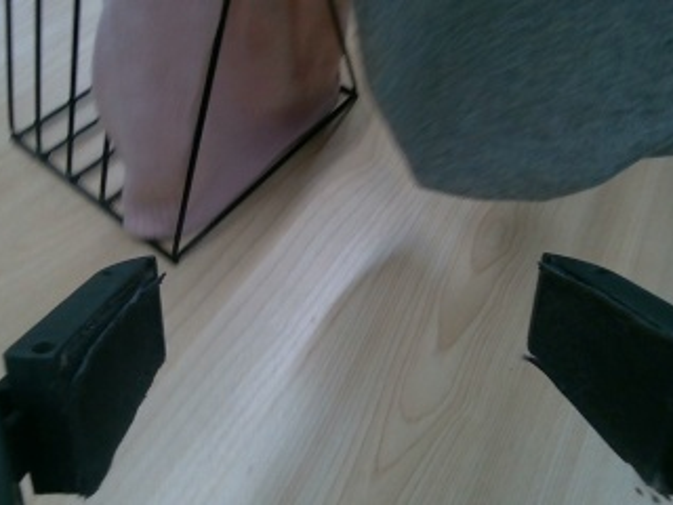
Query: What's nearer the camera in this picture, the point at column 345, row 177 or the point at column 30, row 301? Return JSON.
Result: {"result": "point at column 30, row 301"}
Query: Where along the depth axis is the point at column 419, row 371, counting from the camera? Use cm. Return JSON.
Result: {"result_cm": 23.8}
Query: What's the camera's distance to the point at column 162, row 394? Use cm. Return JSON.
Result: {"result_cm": 21.6}
